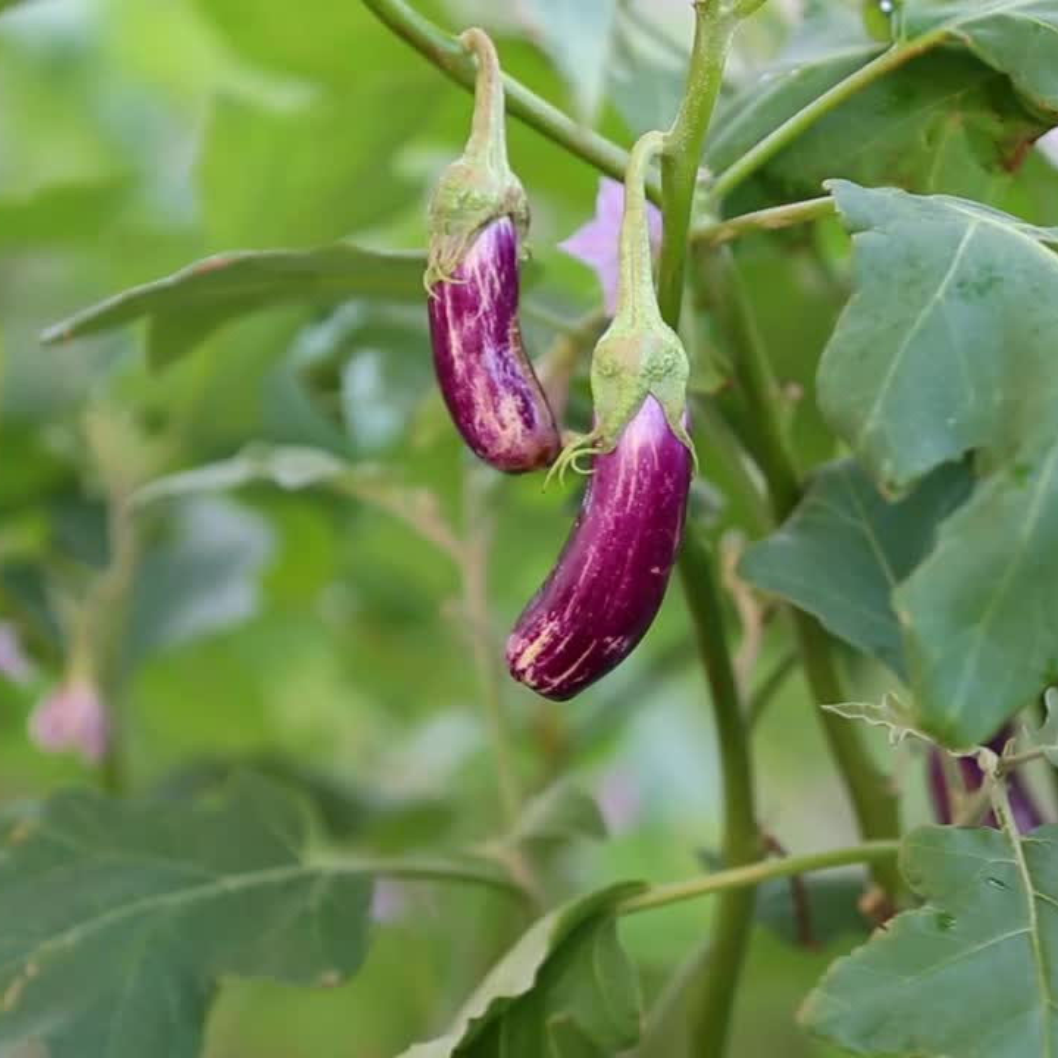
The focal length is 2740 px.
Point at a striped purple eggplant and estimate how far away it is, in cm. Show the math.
Position in the image: (487, 290)
Endpoints: (468, 31), (498, 468)
Apparent size = √((498 - 468)² + (468 - 31)²) = 438 px
Physical size ≈ 10.6 cm
Depth = focal length · physical size / apparent size = 2740 · 10.6 / 438 = 66.3 cm
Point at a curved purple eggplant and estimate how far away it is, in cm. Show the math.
Position in the image: (609, 563)
Endpoints: (545, 695), (669, 423)
Apparent size = √((669 - 545)² + (695 - 423)²) = 299 px
Physical size ≈ 6.8 cm
Depth = focal length · physical size / apparent size = 2740 · 6.8 / 299 = 62.3 cm
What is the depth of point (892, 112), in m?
0.731
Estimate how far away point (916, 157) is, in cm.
74.2
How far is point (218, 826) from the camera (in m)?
0.886
